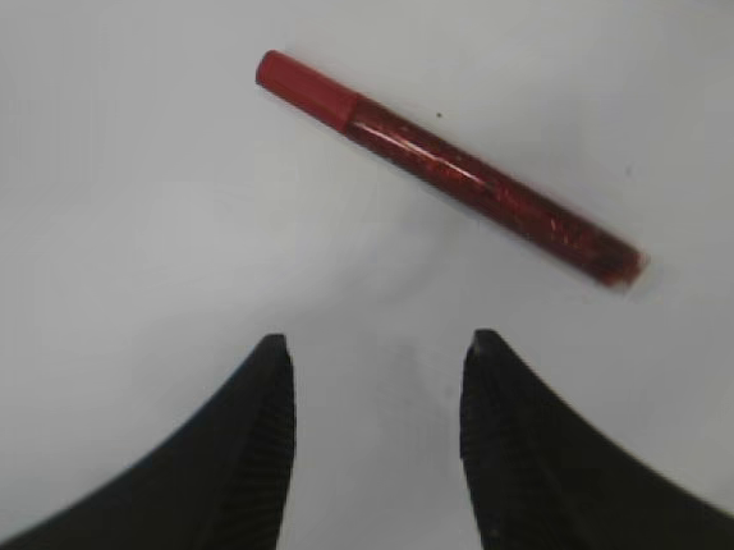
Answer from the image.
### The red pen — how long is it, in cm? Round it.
roughly 13 cm

